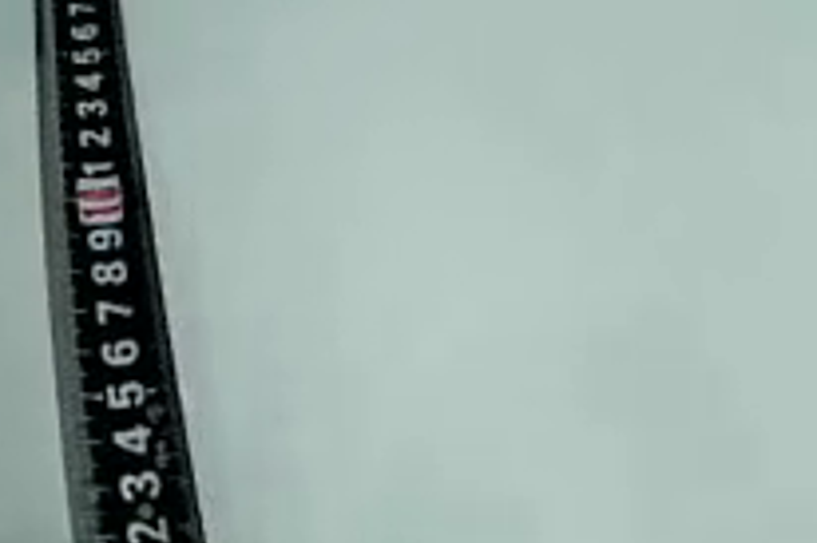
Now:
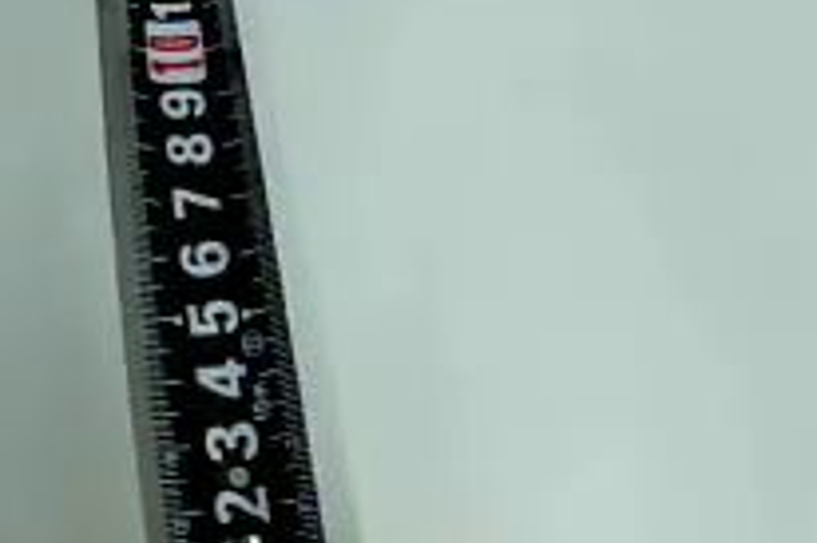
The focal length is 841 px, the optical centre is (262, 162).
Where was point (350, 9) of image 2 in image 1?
[217, 35]
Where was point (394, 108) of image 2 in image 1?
[244, 94]
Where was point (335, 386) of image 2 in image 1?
[198, 266]
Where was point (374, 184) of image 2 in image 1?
[229, 139]
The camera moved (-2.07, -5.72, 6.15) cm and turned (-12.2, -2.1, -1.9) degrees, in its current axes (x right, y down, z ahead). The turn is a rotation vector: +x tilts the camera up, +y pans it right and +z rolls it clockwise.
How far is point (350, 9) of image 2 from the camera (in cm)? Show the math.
Same point in image 1: (217, 35)
Lens distortion: small
Corrected for the turn = (217, 35) rotated by (12.2, 2.1, 1.9) degrees = (254, -158)
Shift in y = -158 - 9 = -167 px
Pixels from centre = -158 - 162 = -320 px
Depth = (focal length * move down - pixels from centre * move ahead) / shift = (841 * (-5.72) - (-320) * 6.15) / (-167) = (-4810.52 - (-1968)) / (-167) = -2842.52 / (-167) = 17.0 cm
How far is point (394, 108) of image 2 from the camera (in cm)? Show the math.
Same point in image 1: (244, 94)
Lens distortion: small
Corrected for the turn = (244, 94) rotated by (12.2, 2.1, 1.9) degrees = (280, -92)
Shift in y = -92 - 108 = -200 px
Pixels from centre = -92 - 162 = -254 px
Depth = (focal length * move down - pixels from centre * move ahead) / shift = (841 * (-5.72) - (-254) * 6.15) / (-200) = (-4810.52 - (-1562.1)) / (-200) = -3248.42 / (-200) = 16.2 cm
